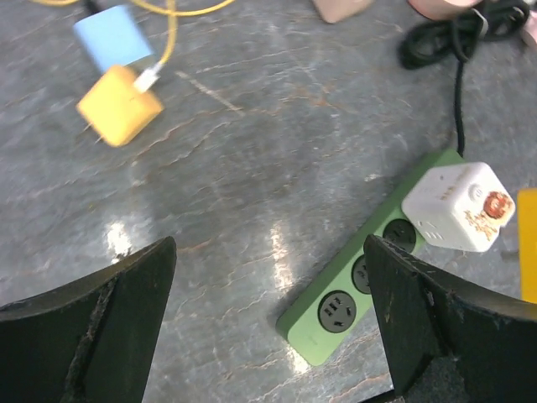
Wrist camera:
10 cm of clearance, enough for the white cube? yep
